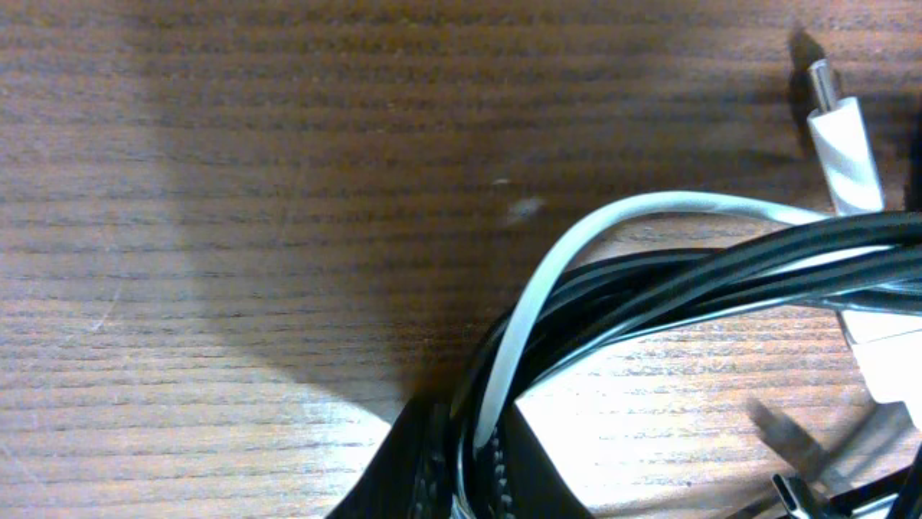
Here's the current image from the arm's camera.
Question: Looking at the wrist feed, should the fingers be moved up or down to point at the white plug at (882, 333)? Reply in plain English.
Answer: It has to go up to point at the white plug at (882, 333).

Question: How far laterally do the gripper fingers have to travel to be aligned with the white plug at (882, 333)? Answer in cm. Round it. Reply in plain English.
Answer: 8 centimetres to the right, approximately.

